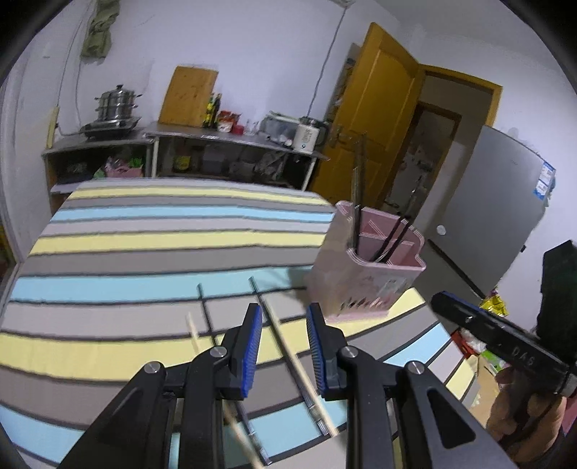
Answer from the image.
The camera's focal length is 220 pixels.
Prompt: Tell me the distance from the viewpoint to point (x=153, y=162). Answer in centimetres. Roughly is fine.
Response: 98cm from the camera.

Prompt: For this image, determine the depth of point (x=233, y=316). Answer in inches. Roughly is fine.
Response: Its depth is about 10in.

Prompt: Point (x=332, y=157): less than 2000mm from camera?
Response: Yes.

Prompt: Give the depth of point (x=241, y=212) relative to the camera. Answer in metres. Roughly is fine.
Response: 0.48m.

